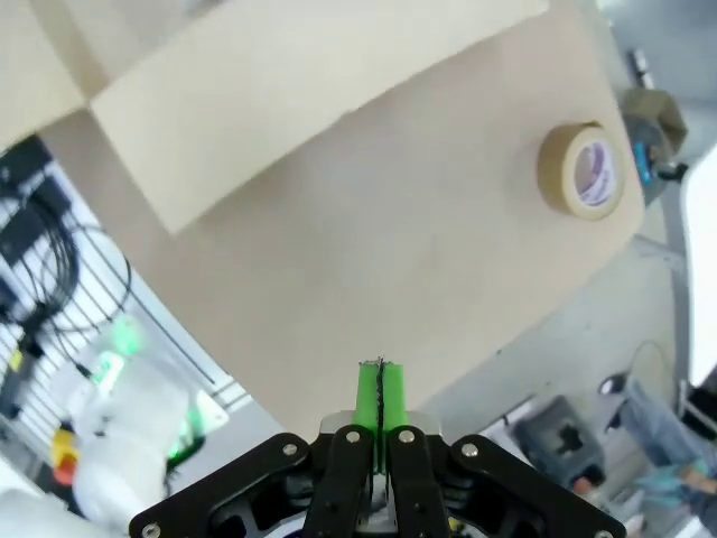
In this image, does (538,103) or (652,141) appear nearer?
(538,103)

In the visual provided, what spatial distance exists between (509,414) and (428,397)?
1.510 m

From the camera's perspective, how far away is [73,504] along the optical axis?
2.289ft

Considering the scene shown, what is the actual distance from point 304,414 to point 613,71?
1.814 meters

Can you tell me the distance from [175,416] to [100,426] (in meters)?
0.131

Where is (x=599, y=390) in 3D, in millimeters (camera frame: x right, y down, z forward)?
(1338, 619, 1925)

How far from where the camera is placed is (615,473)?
2383mm

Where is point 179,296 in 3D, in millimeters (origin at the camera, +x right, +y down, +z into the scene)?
(-183, 18, 388)

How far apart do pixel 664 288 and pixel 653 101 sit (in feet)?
3.472

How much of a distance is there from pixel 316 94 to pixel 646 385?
273.2 centimetres

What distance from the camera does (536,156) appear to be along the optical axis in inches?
16.88

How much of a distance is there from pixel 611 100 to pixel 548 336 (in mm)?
1444

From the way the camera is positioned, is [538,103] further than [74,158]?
Yes

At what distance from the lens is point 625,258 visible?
1.651m

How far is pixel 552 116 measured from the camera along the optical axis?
0.416 m

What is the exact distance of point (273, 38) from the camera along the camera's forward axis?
22.7cm

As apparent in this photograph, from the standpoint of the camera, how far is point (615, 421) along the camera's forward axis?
6.866 ft

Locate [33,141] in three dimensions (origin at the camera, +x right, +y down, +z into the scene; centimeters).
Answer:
(-44.1, -18.6, 39.8)

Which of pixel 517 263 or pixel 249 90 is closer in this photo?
pixel 249 90

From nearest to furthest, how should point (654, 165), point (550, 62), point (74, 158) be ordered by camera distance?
point (74, 158), point (550, 62), point (654, 165)

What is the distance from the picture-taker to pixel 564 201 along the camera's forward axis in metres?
0.409

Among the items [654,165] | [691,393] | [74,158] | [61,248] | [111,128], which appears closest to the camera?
[111,128]

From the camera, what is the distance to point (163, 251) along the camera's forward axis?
14.54 inches
